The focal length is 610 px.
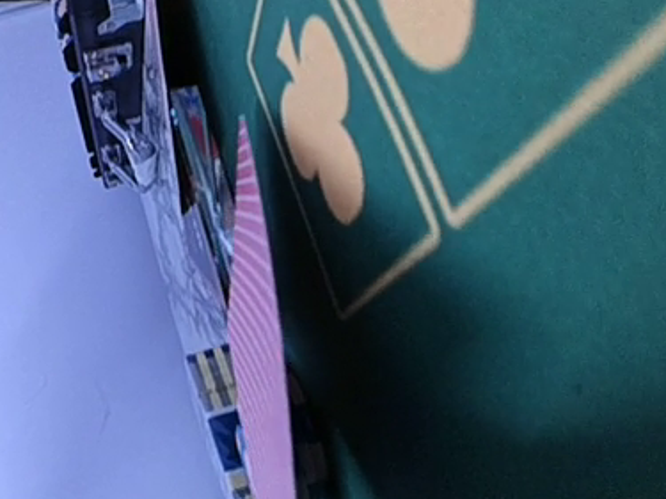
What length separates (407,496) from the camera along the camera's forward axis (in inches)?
3.70

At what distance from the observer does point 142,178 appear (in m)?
0.373

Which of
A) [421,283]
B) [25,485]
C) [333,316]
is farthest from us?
[25,485]

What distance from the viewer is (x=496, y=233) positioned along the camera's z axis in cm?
5.7

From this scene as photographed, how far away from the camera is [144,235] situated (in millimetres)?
621

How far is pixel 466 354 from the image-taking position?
0.221 ft

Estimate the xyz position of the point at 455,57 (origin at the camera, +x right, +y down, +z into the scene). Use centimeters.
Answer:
(1.2, -1.8, 5.5)

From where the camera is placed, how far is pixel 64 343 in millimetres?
587

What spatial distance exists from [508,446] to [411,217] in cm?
2.9

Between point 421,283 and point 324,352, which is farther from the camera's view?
point 324,352

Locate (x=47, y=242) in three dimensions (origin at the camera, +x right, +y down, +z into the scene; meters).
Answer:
(-0.297, -0.012, 0.593)

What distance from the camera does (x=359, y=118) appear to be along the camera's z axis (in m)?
0.079

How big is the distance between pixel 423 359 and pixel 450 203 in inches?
0.94

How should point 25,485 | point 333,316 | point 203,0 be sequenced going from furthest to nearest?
point 25,485 > point 203,0 > point 333,316

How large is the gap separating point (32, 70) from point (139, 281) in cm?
27.0

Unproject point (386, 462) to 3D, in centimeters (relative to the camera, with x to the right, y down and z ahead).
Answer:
(0.9, 3.6, 10.0)

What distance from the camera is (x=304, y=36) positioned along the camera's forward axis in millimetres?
88

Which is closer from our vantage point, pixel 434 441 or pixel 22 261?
pixel 434 441

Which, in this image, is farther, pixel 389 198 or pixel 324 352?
pixel 324 352

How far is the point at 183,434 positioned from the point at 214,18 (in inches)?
21.83

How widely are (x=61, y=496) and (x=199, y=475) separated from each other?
6.06 inches

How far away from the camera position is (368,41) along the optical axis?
7.0cm

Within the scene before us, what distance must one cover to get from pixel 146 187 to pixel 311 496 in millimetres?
314
